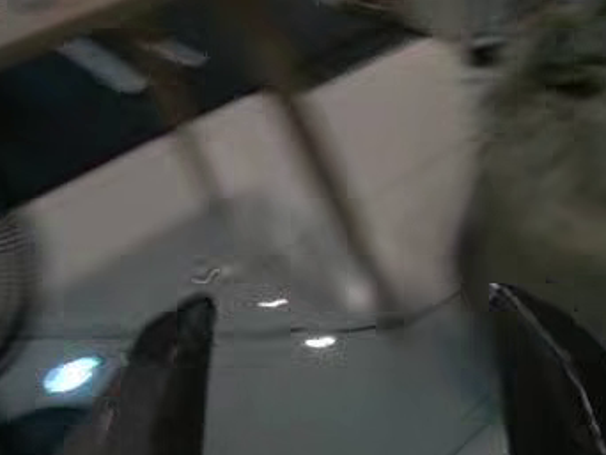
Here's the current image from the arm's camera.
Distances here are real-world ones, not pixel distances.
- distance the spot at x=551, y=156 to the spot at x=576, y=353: 32.0 in
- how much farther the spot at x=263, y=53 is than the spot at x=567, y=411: 30.7 in
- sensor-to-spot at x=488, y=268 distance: 35.3 in
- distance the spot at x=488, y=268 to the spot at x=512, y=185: 4.3 in
